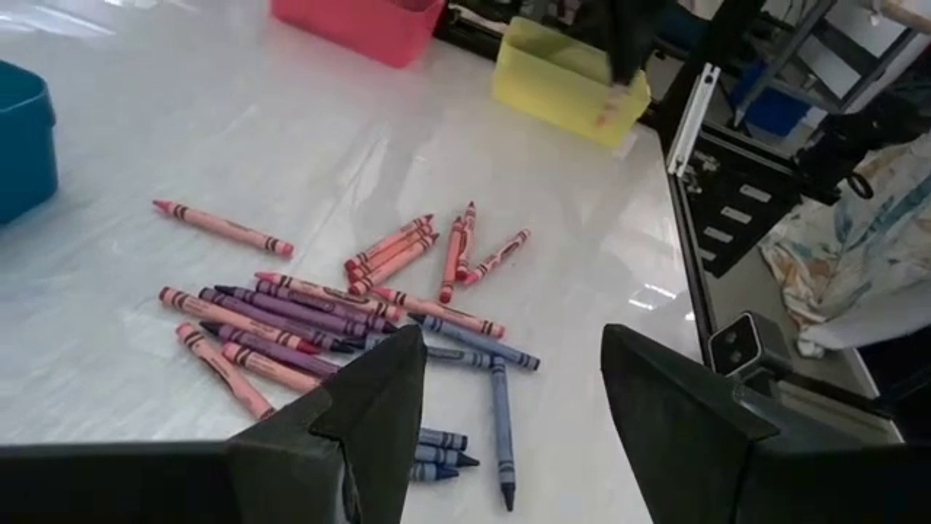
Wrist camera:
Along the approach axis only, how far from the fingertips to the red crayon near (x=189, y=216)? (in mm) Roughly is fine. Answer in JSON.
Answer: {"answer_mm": 199}
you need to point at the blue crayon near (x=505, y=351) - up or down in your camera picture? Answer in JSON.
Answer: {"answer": "down"}
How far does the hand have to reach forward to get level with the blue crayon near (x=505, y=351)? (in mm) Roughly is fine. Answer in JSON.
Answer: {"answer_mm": 172}
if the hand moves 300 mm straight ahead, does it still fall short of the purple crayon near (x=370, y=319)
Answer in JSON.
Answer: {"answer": false}
